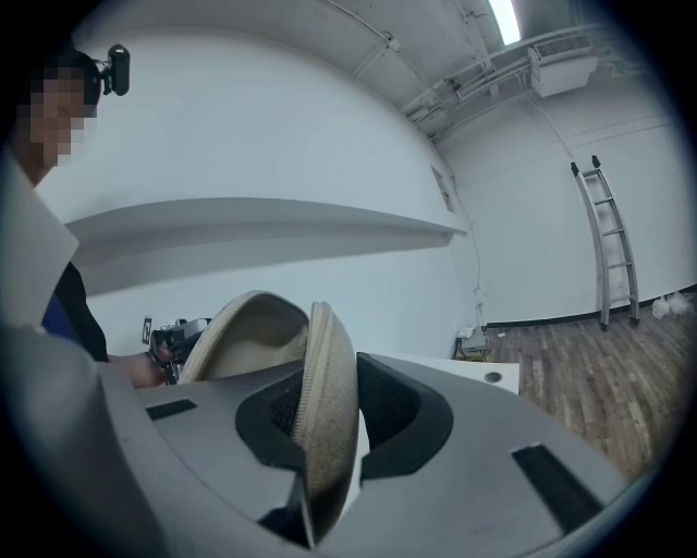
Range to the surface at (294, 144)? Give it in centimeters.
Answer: The distance between the lens and the surface at (294, 144) is 48.2 cm.
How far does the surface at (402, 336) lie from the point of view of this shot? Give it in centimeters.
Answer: In this image, the depth of the surface at (402, 336) is roughly 95.4 cm.
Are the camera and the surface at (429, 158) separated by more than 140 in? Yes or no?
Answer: no
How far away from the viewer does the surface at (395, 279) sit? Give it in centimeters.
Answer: In this image, the depth of the surface at (395, 279) is roughly 99.3 cm.
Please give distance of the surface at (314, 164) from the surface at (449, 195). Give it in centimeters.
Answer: Going straight from the surface at (314, 164) to the surface at (449, 195) covers 215.3 cm.
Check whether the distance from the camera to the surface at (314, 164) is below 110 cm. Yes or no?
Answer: yes
